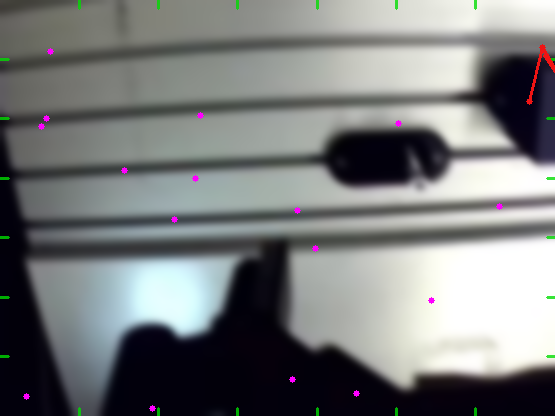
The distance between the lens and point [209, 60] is 47 centimetres.
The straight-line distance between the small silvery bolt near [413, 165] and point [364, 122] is 6 centimetres.
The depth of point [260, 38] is 47 centimetres.
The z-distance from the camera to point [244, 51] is 47 centimetres.
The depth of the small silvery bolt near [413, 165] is 48 centimetres.
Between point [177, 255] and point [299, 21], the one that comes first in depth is point [299, 21].
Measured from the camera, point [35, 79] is 48 centimetres away.
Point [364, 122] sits 50 centimetres from the camera.
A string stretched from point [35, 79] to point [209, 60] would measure 15 centimetres.
